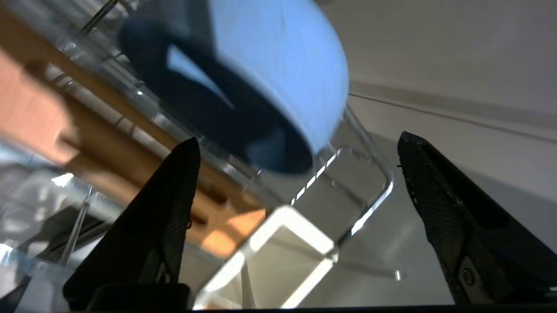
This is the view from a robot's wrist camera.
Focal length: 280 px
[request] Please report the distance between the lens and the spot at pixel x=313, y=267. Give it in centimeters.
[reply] 21.0cm
